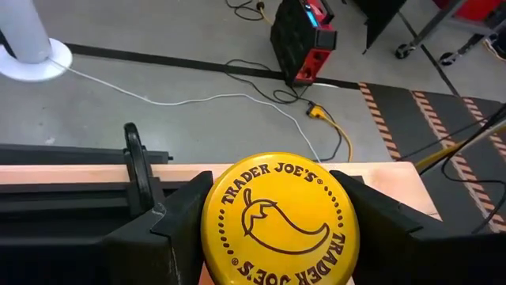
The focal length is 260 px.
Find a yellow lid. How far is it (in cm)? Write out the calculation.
Pixel: (280, 226)
Edge pixels: (202, 218), (356, 218)
Apparent size = 356 - 202 = 154 px
Real size ~ 4.6 cm
Distance from the camera = focal length * real size / apparent size = 260 * 4.6 / 154 = 7.8 cm
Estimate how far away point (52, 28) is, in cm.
134.4
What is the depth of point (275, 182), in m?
0.081
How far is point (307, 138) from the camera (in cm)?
143.1
